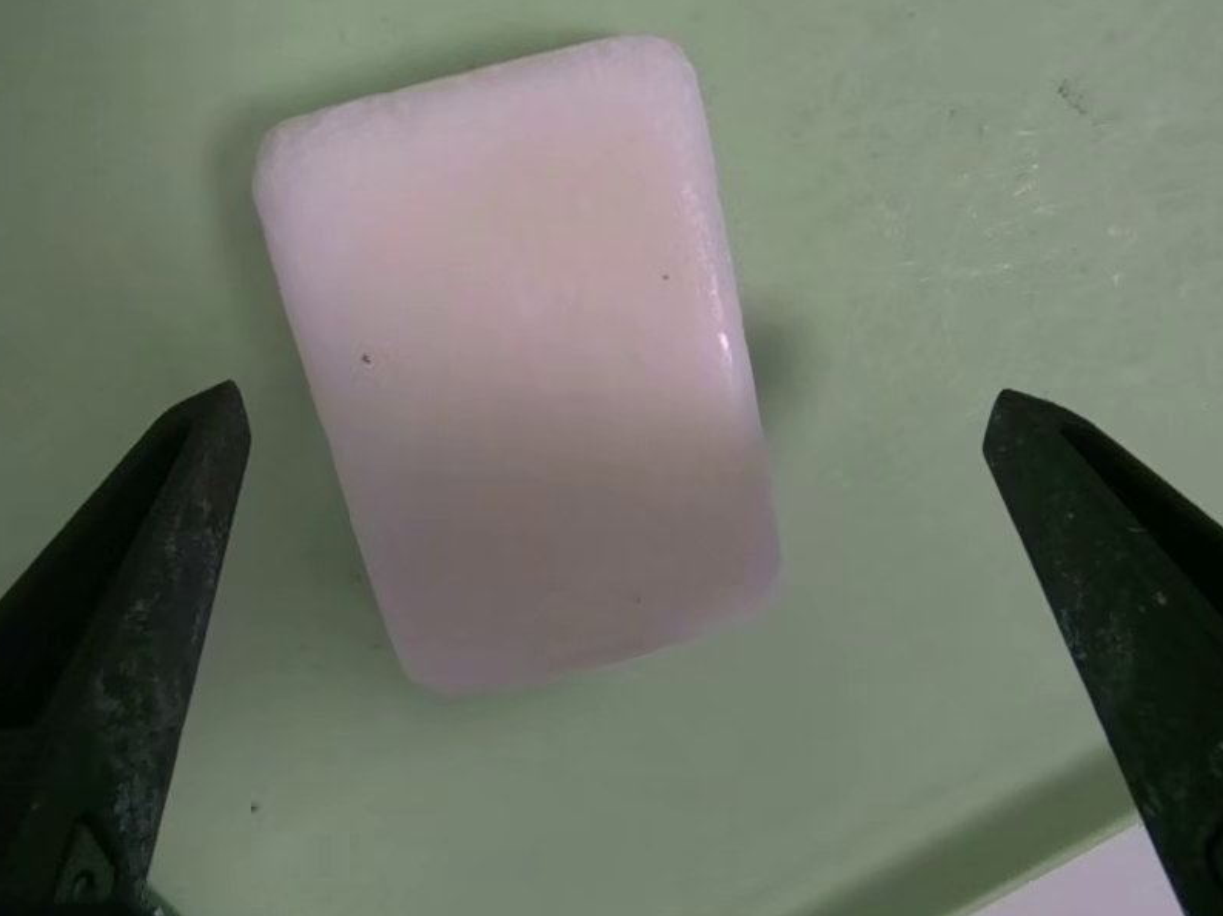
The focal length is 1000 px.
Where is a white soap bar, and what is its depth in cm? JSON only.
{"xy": [489, 200], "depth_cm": 12.8}
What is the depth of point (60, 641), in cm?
8.3
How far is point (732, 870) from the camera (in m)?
0.187
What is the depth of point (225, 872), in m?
0.186
